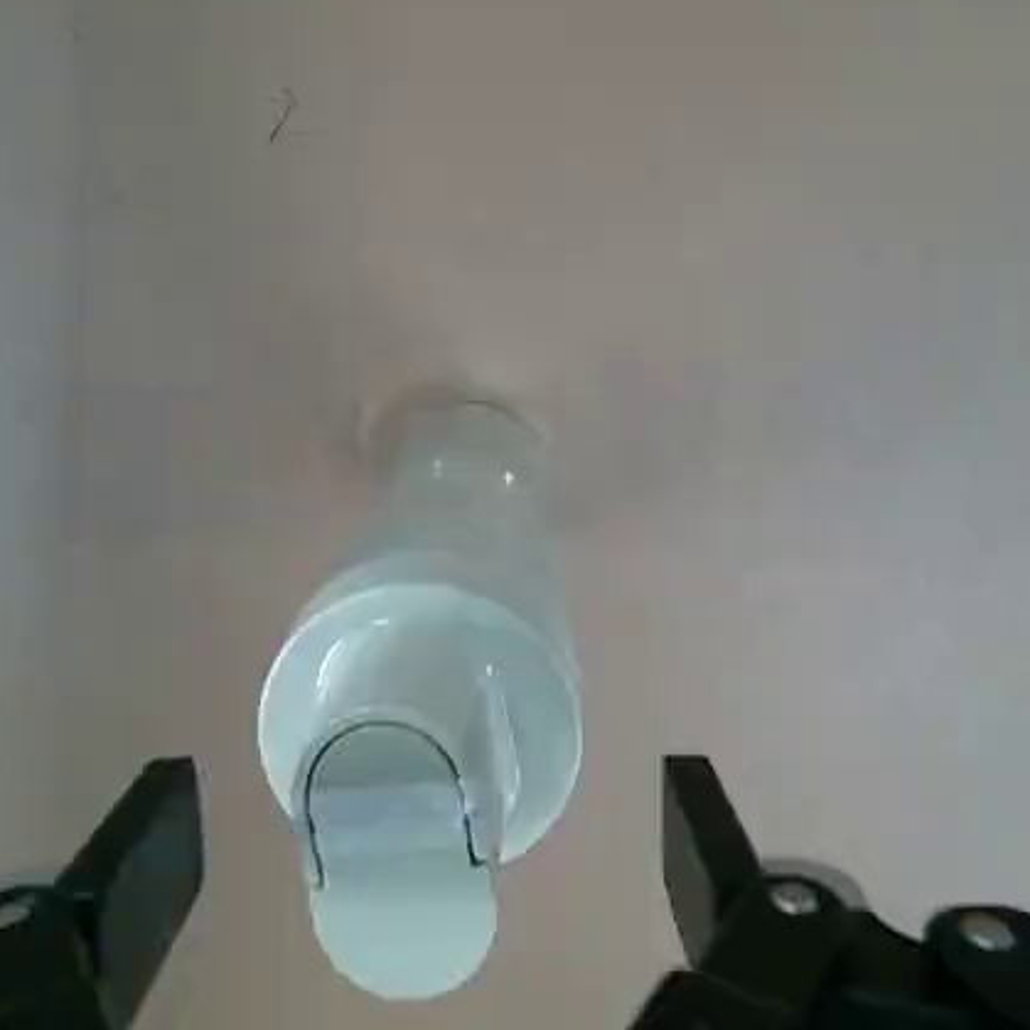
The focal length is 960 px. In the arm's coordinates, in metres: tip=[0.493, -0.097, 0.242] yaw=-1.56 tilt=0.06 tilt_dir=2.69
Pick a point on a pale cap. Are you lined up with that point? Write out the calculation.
Pale cap: pixel (409, 822)
Going straight down, the gripper lands at: (437, 777)
Gap right in the image ≈ -0.003 m
Gap up in the image ≈ 0.001 m
Image right, in the arm's axes = (cos(yaw), sin(yaw)) = (cos(-1.56), sin(-1.56)) = (0.011, -1.000)
Image up, in the arm's axes = (-sin(yaw), cos(yaw)) = (1.000, 0.011)
Move = gap right × image right + gap up × image up = -0.003 × (0.011, -1.000) + 0.001 × (1.000, 0.011) = (0.001, 0.003) m
Target = tip + move = (0.493, -0.097) + (0.001, 0.003) = (0.494, -0.094) m
Length of the move = √(0.001² + 0.003²) = 0.003 m
Lined up (within 0.02 m)? 0.003 < 0.02, so yes
